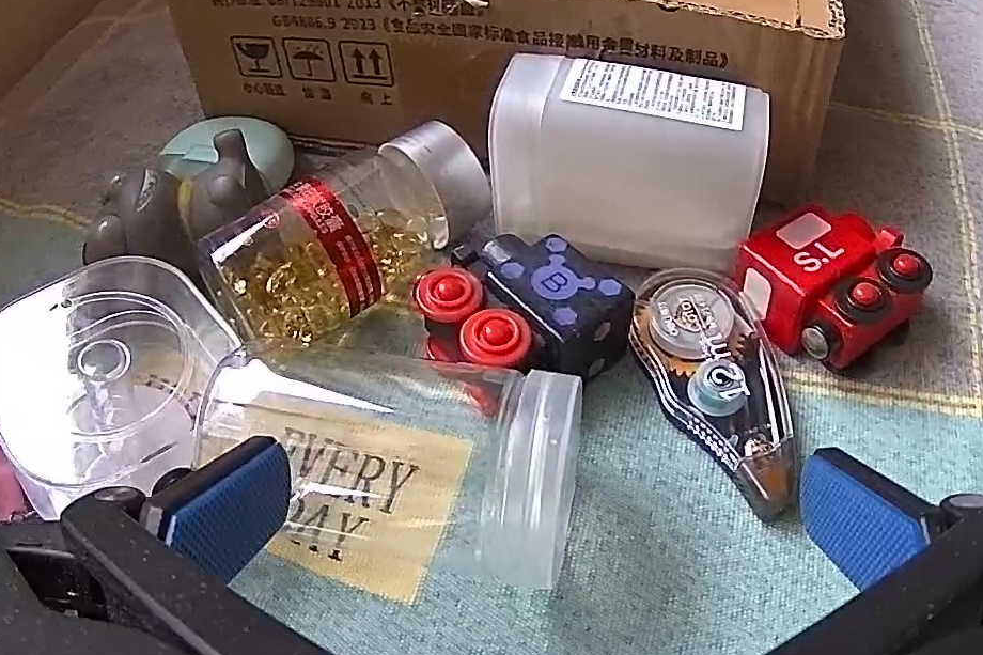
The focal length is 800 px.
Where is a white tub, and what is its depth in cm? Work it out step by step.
Location: (629, 164)
Edge pixels: (488, 140), (761, 188)
Span in pixels = sqrt((761 - 488)^2 + (188 - 140)^2) = 277 px
True span ≈ 8.3 cm
Distance from the camera = focal length * true span / span in pixels = 800 * 8.3 / 277 = 24.0 cm
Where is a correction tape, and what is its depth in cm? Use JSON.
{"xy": [713, 375], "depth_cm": 22.7}
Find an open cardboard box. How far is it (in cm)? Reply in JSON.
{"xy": [531, 2], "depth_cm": 24.9}
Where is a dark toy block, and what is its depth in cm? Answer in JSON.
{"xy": [543, 302], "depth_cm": 22.5}
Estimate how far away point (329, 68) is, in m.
0.287
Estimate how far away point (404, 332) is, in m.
0.254
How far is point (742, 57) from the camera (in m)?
0.244
